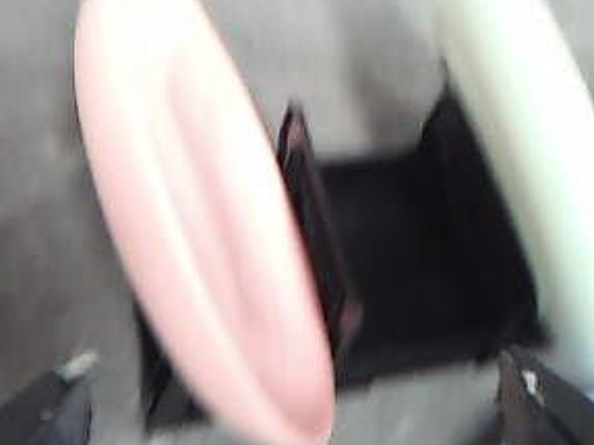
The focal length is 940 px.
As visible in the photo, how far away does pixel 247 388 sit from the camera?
0.289 meters

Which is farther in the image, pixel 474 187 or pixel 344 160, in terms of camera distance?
pixel 344 160

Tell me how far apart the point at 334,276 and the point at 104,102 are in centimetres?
14.0

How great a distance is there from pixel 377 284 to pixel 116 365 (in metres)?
0.131

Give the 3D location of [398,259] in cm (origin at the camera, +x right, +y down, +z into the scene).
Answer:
(5.1, 1.8, 47.1)

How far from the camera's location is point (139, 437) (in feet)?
1.329

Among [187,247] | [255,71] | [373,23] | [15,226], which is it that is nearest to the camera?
[187,247]

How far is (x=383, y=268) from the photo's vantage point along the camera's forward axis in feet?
1.533

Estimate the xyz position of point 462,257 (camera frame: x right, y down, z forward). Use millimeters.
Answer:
(81, 17, 464)

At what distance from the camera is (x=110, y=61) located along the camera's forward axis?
0.957ft

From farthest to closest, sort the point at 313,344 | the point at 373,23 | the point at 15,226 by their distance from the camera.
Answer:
the point at 373,23
the point at 15,226
the point at 313,344

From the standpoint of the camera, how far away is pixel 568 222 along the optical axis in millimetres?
327

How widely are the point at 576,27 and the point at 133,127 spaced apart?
15.65 inches

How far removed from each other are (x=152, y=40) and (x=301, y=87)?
15.4cm

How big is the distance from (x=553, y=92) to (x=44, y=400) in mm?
245

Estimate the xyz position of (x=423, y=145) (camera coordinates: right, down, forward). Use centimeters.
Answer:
(6.4, -3.9, 47.5)

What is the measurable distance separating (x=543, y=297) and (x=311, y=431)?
11.3 centimetres

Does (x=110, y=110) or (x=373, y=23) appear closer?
(x=110, y=110)

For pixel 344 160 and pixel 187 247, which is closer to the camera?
pixel 187 247

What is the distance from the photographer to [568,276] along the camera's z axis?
0.344m

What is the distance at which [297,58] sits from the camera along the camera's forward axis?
20.69 inches

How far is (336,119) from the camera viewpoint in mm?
512

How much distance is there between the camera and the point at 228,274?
1.380ft
